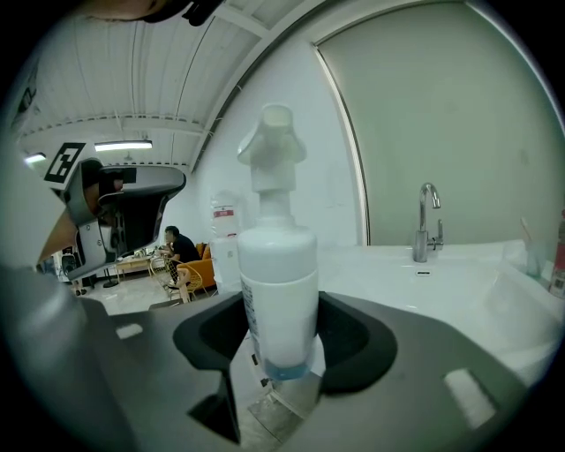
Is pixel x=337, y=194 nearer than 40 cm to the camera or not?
no
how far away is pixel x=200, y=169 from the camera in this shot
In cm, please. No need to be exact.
I'd say 273 cm.
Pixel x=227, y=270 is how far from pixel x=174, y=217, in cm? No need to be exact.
Somewhere around 303 cm.
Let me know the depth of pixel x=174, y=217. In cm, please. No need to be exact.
Depth: 298 cm.
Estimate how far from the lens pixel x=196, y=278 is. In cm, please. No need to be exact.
It's roughly 128 cm from the lens.
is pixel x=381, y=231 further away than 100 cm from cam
no
